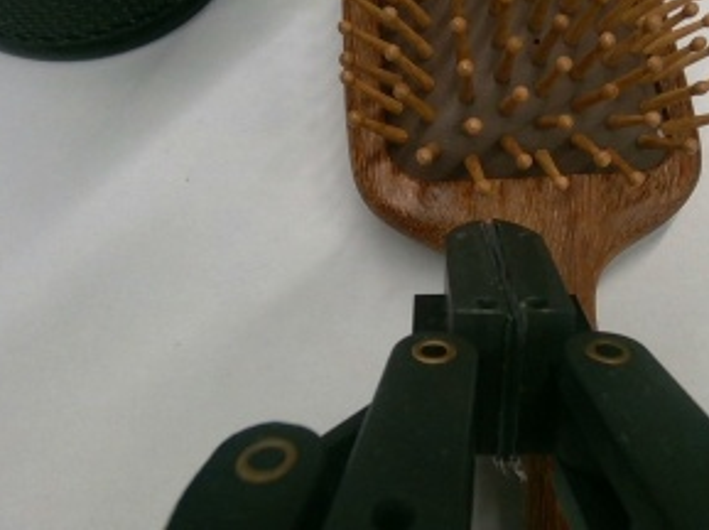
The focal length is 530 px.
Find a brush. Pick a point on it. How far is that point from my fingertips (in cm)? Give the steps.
Where the fingertips would meet: at (480, 271), depth ~ 11.4 cm
Brush: at (526, 42), depth ~ 11.5 cm
Ahead = object depth - fingertip depth = 11.5 - 11.4 = 0.1 cm
Right of the fingertips ~ 1.0 cm
Down from the fingertips ~ -4.9 cm
Total distance = sqrt(ahead**2 + right**2 + down**2) = sqrt(0.1**2 + 1.0**2 + (-4.9)**2) = 5.0 cm
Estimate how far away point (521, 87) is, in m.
0.106
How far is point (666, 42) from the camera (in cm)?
11.3
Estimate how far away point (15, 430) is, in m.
0.107
